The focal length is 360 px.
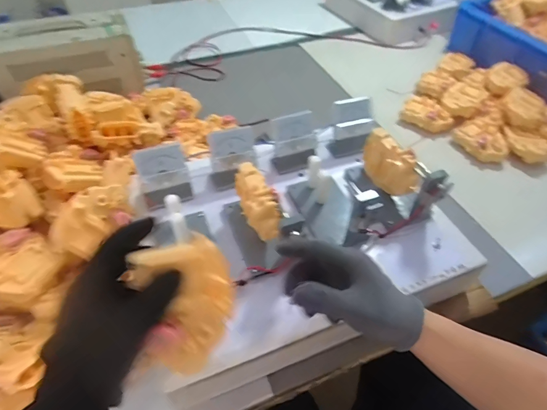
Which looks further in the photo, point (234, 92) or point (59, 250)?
point (234, 92)

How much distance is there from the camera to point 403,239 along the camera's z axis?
18.16 inches

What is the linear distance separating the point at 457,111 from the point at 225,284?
0.634m

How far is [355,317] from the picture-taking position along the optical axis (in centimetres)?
29.5

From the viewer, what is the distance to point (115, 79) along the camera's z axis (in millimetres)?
745

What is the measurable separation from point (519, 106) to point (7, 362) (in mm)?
883

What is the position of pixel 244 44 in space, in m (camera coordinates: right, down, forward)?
(-0.086, -0.471, 1.046)

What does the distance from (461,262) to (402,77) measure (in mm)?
732

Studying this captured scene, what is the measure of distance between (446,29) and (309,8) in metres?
0.445

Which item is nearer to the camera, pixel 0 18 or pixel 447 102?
pixel 447 102

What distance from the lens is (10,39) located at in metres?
0.650

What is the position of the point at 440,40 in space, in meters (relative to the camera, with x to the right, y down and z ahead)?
(0.453, -0.446, 0.966)

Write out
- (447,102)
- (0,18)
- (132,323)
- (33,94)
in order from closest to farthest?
(132,323) → (33,94) → (447,102) → (0,18)

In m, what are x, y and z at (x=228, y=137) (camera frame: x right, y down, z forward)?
(-0.062, -0.094, 0.496)

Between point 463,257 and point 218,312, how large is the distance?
0.324 m

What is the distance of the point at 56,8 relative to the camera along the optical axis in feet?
6.582

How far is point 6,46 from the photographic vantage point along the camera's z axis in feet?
2.117

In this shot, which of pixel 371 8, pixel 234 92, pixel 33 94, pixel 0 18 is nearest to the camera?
pixel 33 94

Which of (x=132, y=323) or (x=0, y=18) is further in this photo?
(x=0, y=18)

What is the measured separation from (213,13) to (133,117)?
0.839 metres

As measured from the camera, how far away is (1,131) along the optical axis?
0.475 meters

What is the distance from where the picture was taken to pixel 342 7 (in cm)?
109.4

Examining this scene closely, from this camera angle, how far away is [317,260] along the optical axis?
324mm
